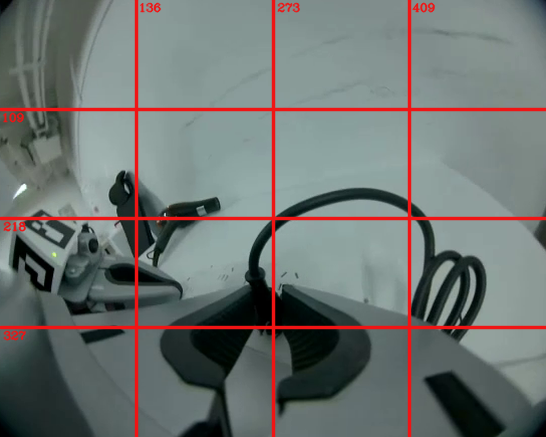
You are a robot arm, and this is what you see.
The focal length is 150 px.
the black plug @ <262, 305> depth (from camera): 10.2 centimeters
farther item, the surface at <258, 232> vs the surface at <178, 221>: the surface at <178, 221>
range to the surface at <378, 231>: 17.7 centimeters
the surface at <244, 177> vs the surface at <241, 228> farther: the surface at <244, 177>
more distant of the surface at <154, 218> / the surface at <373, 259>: the surface at <154, 218>
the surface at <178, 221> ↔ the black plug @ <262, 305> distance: 49.5 centimeters
